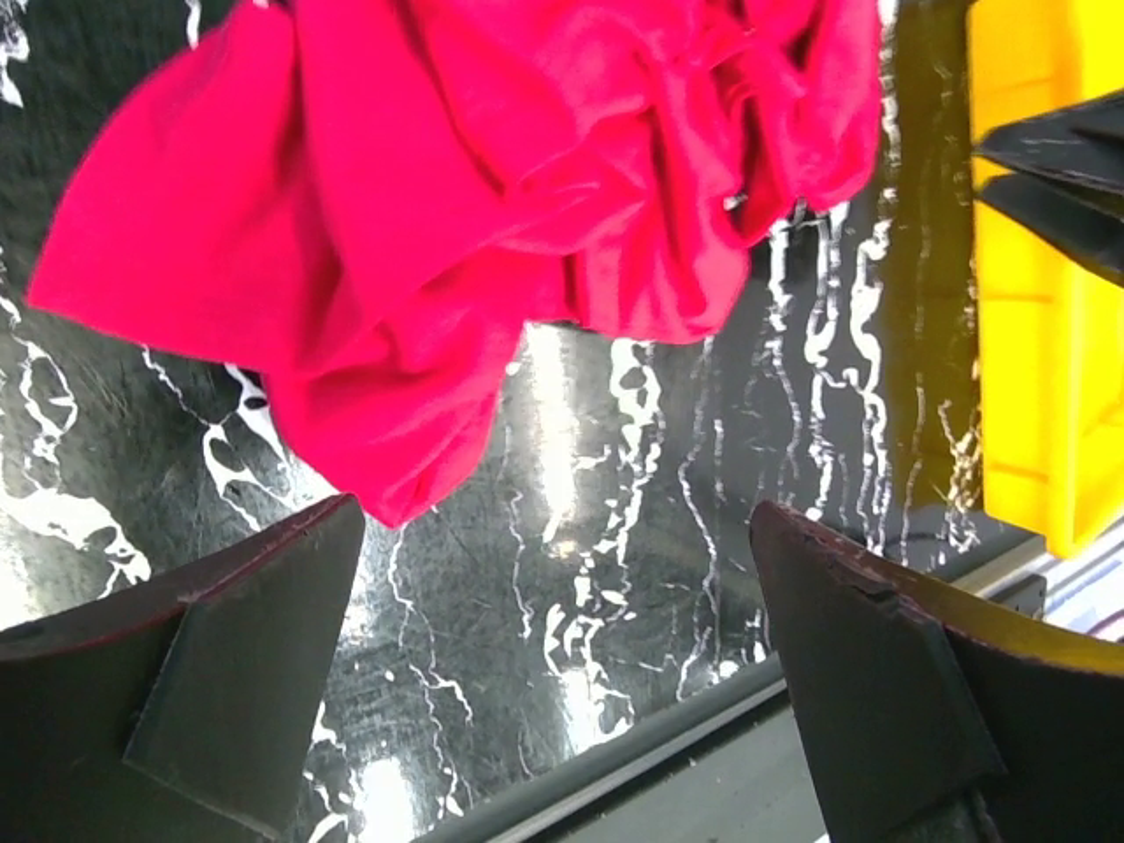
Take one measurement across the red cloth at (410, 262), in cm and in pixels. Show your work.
Real size ~ 23.8 cm
Edge pixels: (41, 262), (745, 262)
Size in pixels = 745 - 41 = 704 px
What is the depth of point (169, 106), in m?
0.186
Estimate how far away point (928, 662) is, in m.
0.079
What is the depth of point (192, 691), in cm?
8.3
